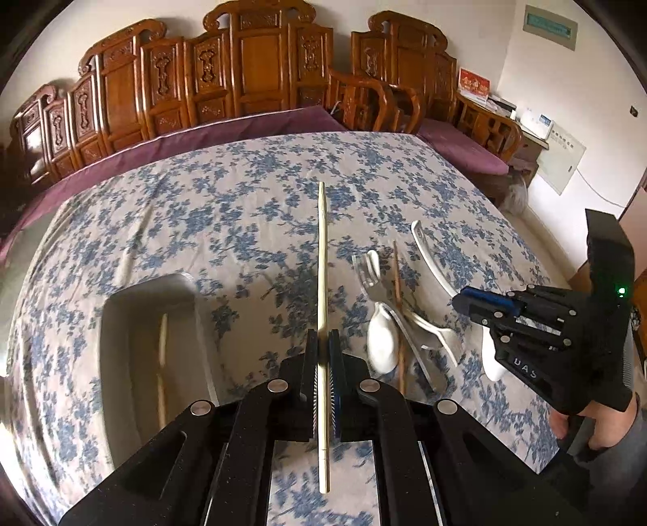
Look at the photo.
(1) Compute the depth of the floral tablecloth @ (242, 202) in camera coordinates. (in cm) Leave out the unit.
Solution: 37.3
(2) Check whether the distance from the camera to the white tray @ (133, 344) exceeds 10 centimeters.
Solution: Yes
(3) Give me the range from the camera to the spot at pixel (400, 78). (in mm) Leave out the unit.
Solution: 989
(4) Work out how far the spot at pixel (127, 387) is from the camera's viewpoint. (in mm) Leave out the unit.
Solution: 180
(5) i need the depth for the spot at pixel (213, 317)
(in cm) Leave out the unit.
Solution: 25.3
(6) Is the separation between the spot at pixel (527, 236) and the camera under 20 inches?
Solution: No
